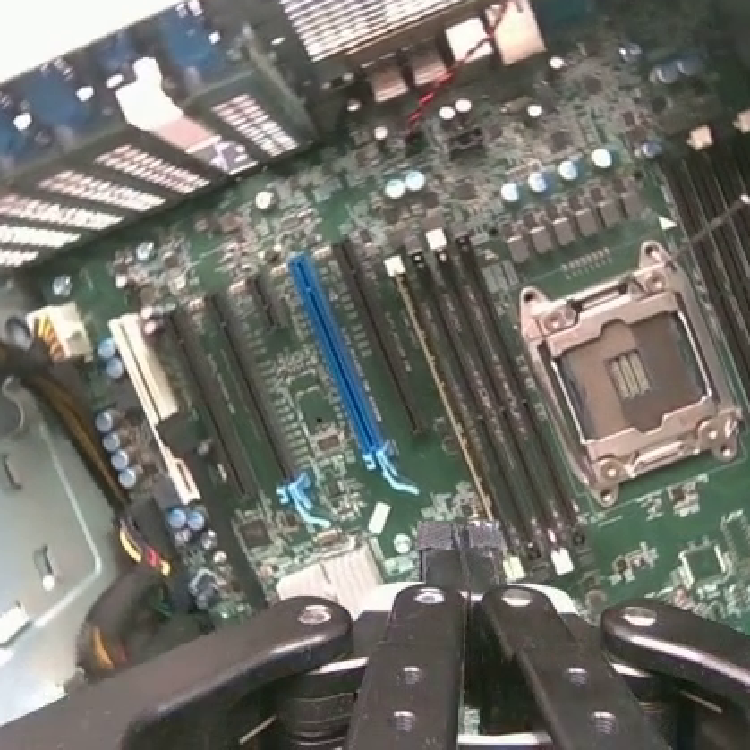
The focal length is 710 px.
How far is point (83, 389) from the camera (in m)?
0.32
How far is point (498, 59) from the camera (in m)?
0.28
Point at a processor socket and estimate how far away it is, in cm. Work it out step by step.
Pixel: (623, 355)
Opposite edges: (597, 285), (665, 465)
Span in pixels = √((665 − 597)² + (465 − 285)²) = 192 px
Physical span ≈ 8.6 cm
Distance = focal length × physical span ÷ span in pixels = 710 × 8.6 ÷ 192 = 31.8 cm
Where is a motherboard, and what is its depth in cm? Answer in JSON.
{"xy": [528, 306], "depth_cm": 31.4}
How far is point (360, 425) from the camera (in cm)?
31.2
